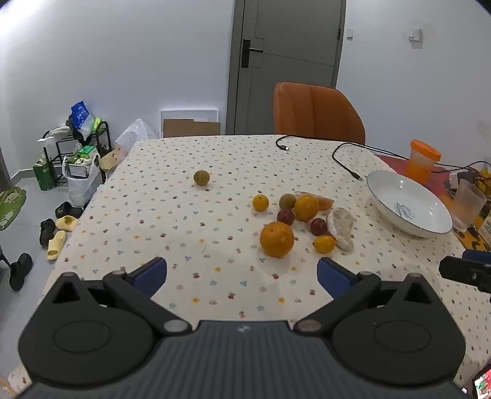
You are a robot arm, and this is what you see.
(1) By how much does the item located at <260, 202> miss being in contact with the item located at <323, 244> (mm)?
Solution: 91 millimeters
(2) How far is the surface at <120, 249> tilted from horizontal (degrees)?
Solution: 0 degrees
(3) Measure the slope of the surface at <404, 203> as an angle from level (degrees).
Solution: 5 degrees
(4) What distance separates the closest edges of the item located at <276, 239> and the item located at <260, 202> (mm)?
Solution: 66 millimeters
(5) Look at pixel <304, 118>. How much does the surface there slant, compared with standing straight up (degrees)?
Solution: 18 degrees
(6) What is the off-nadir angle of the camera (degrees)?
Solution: 55 degrees
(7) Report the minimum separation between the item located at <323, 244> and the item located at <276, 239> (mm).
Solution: 35 millimeters
